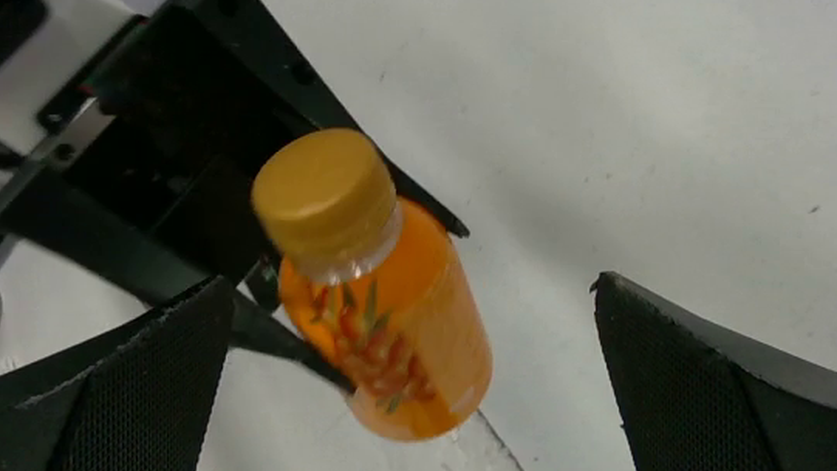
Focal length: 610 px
> With the gripper opened to 70 millimetres, will the cap seen at [324, 189] fit between the fingers? Answer yes or no.
yes
> Any idea how wide the bottle seen at [372, 282] is, in mm? A rough figure will do.
~54 millimetres
> Estimate how far from the lens the cap seen at [324, 189] is. Measure in mm. A rough figure will do.
~154 millimetres
